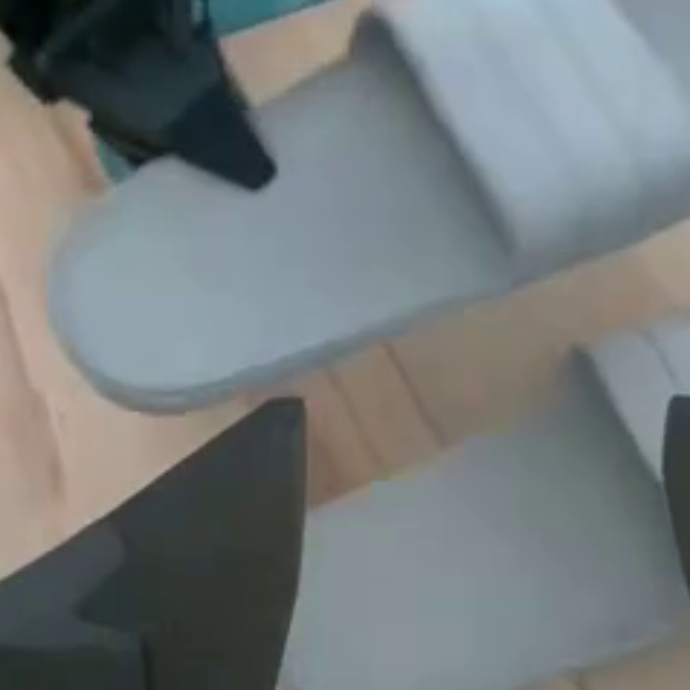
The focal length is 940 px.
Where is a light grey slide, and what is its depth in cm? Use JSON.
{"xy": [563, 97], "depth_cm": 28.1}
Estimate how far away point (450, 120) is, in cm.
28.2
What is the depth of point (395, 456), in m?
0.520
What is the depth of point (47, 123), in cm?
67.8
